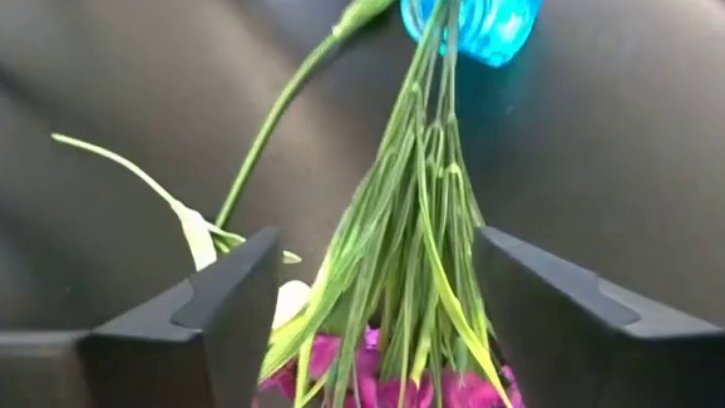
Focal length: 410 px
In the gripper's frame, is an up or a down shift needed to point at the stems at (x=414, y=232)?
Down.
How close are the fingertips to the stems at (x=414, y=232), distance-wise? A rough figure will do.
9 centimeters.
